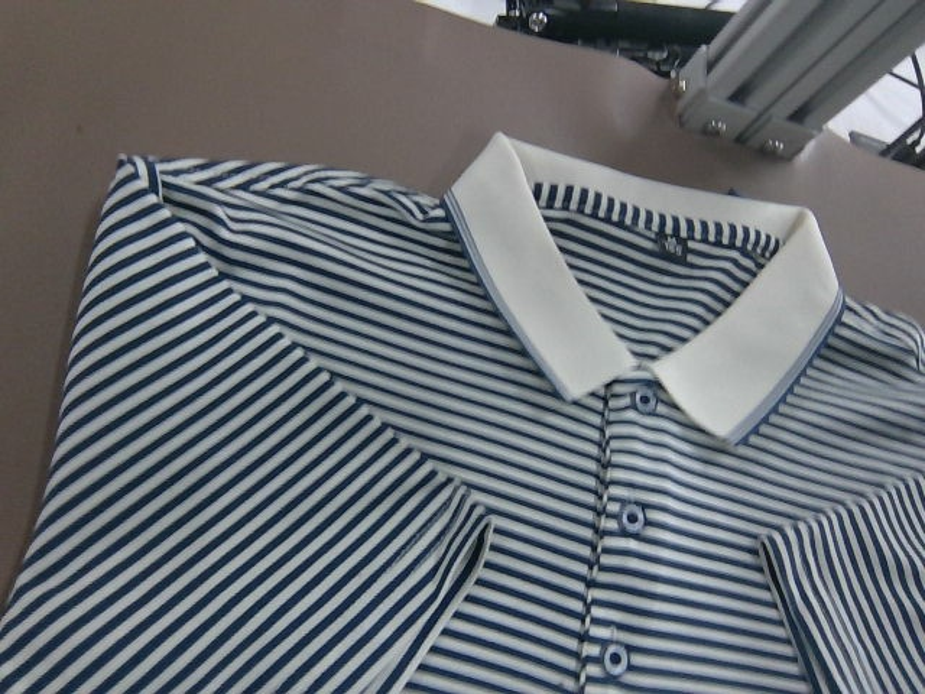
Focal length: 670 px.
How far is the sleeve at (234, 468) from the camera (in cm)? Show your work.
True size ~ 14.6 cm
Edge pixels: (58, 425), (490, 532)
Size in the image = sqrt((490 - 58)**2 + (532 - 425)**2) = 445 px
Distance from the camera = focal length * true size / size in the image = 670 * 14.6 / 445 = 22.0 cm
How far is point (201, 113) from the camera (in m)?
0.267
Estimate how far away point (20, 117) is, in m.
0.247
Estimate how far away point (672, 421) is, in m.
0.278
